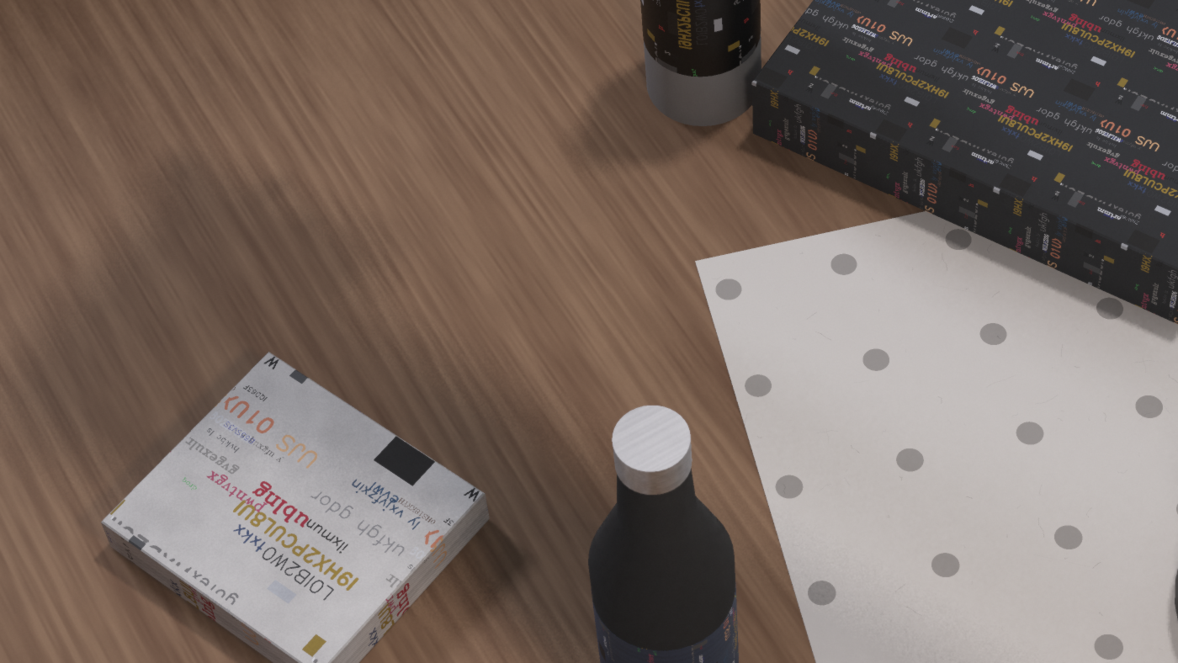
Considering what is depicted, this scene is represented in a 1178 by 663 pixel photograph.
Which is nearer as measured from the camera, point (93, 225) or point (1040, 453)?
point (1040, 453)

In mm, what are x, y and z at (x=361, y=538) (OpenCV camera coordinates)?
(-105, 95, 1314)

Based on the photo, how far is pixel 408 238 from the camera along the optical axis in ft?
4.725

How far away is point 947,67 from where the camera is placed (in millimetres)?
1424

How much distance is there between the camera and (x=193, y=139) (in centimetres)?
148.5

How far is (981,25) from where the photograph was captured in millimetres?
1438

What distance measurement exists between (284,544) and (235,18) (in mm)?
346

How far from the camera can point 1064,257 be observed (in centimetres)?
139.0

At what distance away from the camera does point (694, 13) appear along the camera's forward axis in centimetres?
139.7

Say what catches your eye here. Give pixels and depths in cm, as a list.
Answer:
- box (296,520): 132.2 cm

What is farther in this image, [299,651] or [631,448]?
[299,651]

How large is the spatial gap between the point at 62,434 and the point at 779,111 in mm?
389

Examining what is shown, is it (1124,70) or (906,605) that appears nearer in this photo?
(906,605)

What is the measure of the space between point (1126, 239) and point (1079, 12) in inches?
5.61

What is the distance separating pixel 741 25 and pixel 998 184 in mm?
151

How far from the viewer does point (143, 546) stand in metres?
1.319

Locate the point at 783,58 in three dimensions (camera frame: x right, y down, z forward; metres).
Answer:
(0.098, -0.137, 1.434)

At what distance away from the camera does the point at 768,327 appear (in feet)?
4.575
